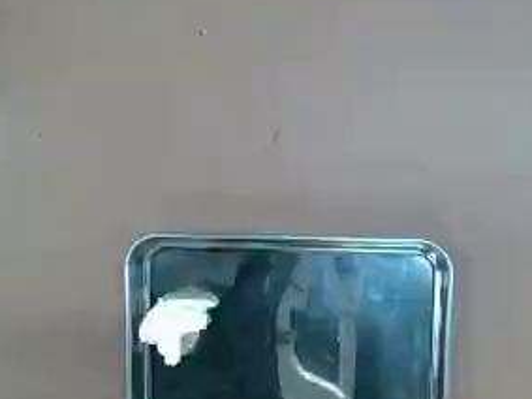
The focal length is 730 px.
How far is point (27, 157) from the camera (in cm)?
59.4
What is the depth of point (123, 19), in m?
0.58
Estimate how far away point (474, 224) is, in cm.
59.6
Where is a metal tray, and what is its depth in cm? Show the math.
Location: (311, 377)
Edge pixels: (126, 352), (447, 362)
Span in the image = sqrt((447 - 126)**2 + (362 - 352)**2) = 321 px
True span ~ 27.0 cm
Depth = focal length * true span / span in the image = 730 * 27.0 / 321 = 61.4 cm
